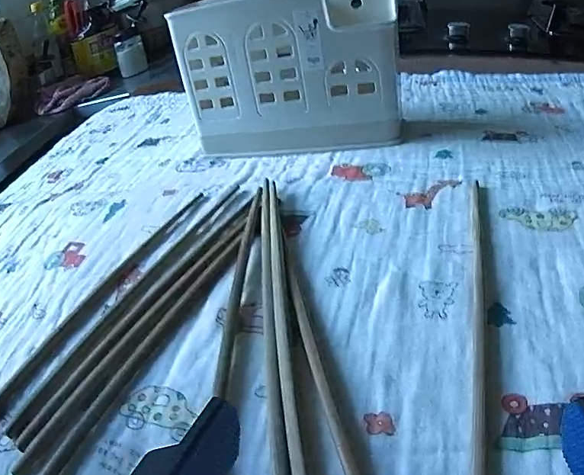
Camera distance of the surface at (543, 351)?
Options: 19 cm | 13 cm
19 cm
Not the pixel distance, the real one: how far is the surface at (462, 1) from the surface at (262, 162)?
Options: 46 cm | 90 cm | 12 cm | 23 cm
90 cm
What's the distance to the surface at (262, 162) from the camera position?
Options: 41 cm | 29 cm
41 cm
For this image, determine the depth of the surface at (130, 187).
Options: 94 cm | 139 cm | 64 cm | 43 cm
43 cm
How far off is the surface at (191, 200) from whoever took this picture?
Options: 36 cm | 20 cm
36 cm
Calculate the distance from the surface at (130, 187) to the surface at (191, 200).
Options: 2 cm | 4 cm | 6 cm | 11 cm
11 cm
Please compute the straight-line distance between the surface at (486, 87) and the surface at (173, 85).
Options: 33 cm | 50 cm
50 cm
